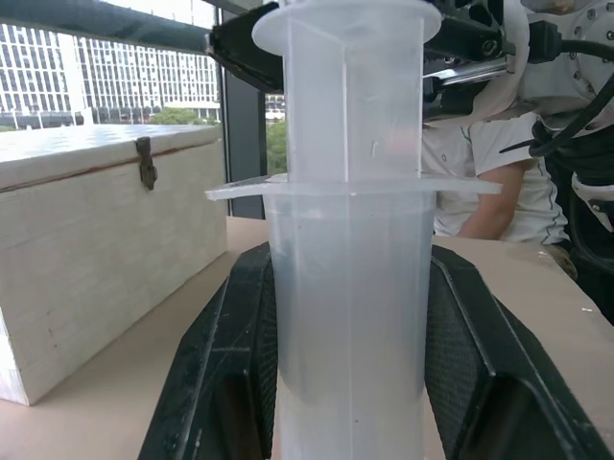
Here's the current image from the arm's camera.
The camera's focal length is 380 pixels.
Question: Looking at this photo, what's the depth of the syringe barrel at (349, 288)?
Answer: 7.4 cm.

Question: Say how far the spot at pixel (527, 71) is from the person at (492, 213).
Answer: 81.1 cm.

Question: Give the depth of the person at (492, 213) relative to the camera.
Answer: 93.0 cm.

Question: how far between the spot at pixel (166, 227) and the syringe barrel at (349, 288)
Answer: 35.4 cm.

